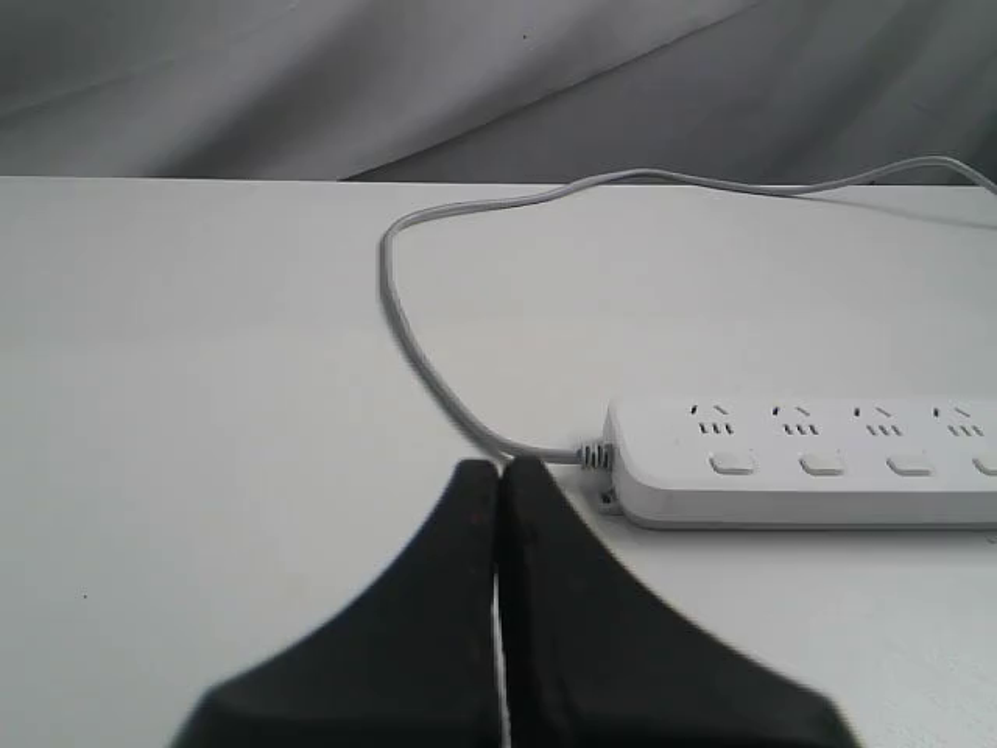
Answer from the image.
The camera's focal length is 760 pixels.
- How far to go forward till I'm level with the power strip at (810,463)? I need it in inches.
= 7.8
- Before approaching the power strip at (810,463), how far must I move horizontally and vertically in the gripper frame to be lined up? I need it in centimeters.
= right: 13.7; down: 9.8
